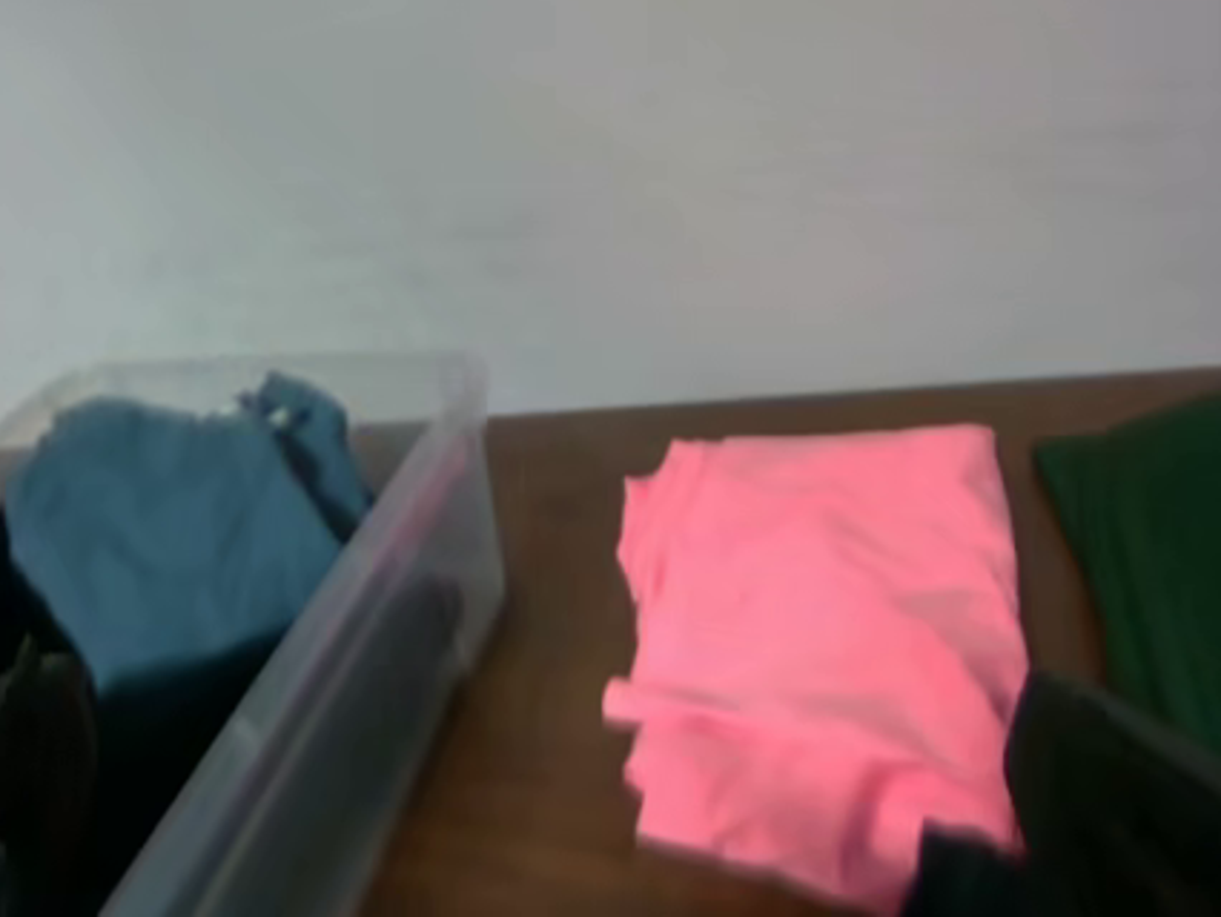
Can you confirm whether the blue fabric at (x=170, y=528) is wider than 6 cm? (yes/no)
Yes.

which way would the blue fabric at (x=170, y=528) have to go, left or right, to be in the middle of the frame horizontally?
Right.

